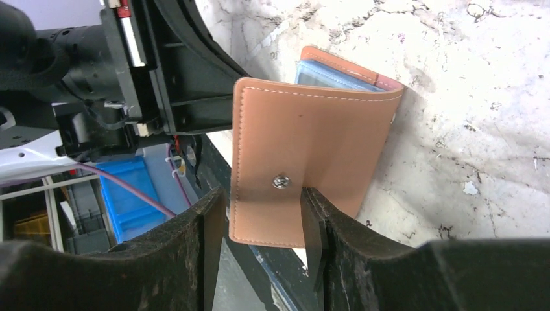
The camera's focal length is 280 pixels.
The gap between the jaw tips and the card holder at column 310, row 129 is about 4.2 cm.
